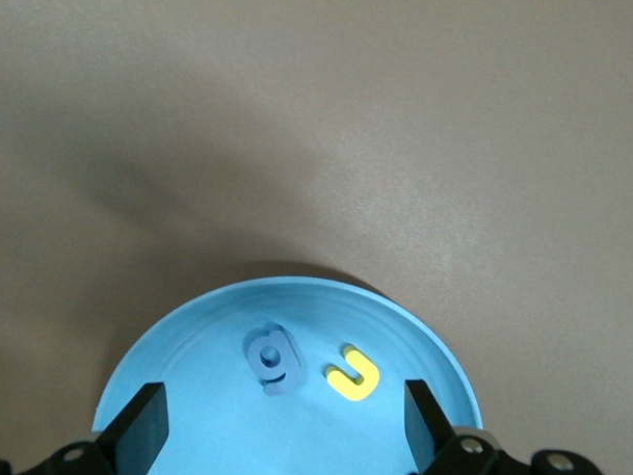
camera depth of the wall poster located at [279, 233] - no wall poster visible
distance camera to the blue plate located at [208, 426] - 214 mm
